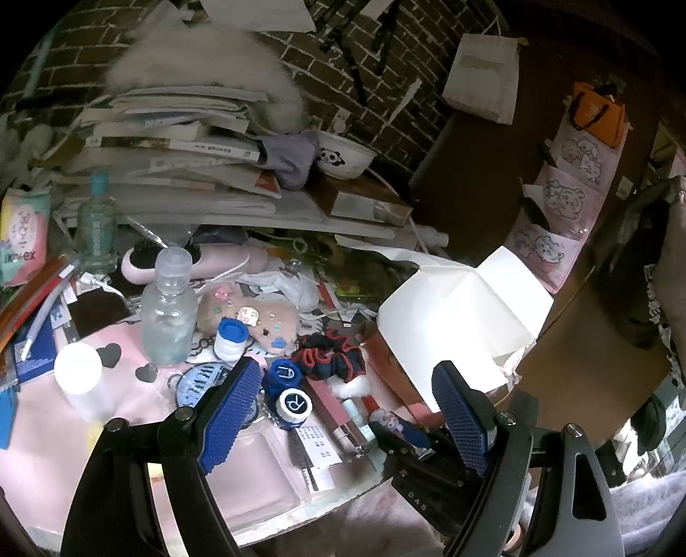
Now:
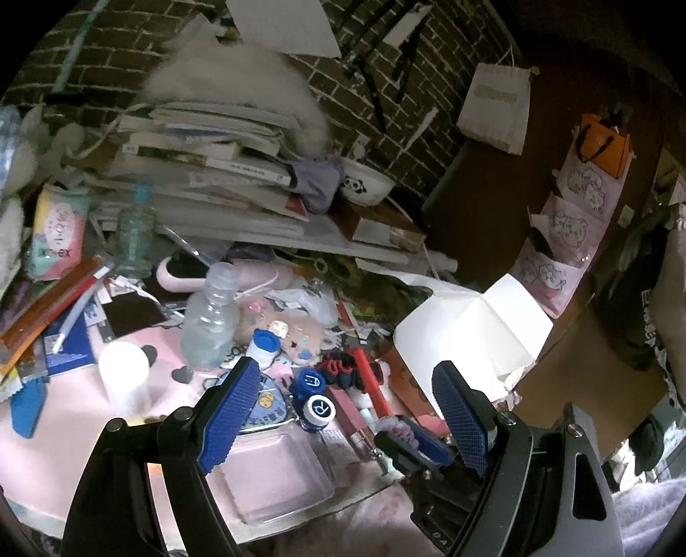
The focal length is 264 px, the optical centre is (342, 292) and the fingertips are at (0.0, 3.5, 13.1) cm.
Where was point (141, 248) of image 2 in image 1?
[105, 241]
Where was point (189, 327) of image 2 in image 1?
[146, 321]
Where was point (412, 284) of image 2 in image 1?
[396, 259]
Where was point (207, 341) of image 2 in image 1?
[165, 335]
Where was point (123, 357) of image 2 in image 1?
[77, 360]
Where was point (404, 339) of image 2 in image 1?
[388, 320]
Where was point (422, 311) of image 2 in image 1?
[407, 288]
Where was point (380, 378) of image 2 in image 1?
[362, 366]
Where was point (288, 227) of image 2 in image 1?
[258, 206]
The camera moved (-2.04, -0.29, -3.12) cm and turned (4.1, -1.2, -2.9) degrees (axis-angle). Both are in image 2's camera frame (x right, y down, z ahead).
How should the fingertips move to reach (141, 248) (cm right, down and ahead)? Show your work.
In image 1: (105, 241)
Lens distortion: too large to triangulate
Depth ≈ 23.7 cm
Right of the camera ≈ -23.2 cm
Down from the camera ≈ -5.1 cm
Offset = (right, down, depth) − fingertips = (-23.2, -5.1, 23.7) − (0.0, 3.5, 13.1) = (-23.2, -8.6, 10.6) cm
Would closing now pinch that exact spot? no
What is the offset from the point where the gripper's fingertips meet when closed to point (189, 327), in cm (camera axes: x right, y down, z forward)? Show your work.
In image 1: (146, 321)
Lens distortion: too large to triangulate
Depth ≈ 18.9 cm
Right of the camera ≈ -12.6 cm
Down from the camera ≈ 2.9 cm
Offset = (right, down, depth) − fingertips = (-12.6, 2.9, 18.9) − (0.0, 3.5, 13.1) = (-12.6, -0.6, 5.8) cm
Would closing now pinch that exact spot? no
